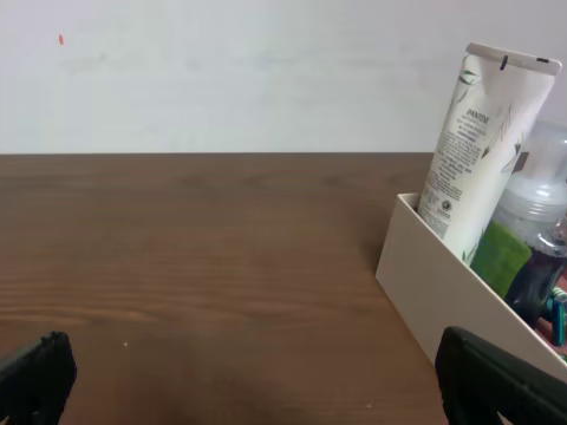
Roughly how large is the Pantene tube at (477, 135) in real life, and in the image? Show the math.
Actual size ≈ 12.7 cm
Opposite edges: (433, 230), (516, 53)
Size in the image = √((516 - 433)² + (230 - 53)²) = 195 px
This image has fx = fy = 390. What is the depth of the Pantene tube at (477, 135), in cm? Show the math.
Distance = focal length × actual size / size in the image = 390 × 12.7 / 195 = 25.4 cm
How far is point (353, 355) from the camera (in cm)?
29.5
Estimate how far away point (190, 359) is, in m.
0.289
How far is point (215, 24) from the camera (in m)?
0.516
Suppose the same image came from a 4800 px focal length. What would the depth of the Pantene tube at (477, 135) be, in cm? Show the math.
Distance = focal length × actual size / size in the image = 4800 × 12.7 / 195 = 312.6 cm
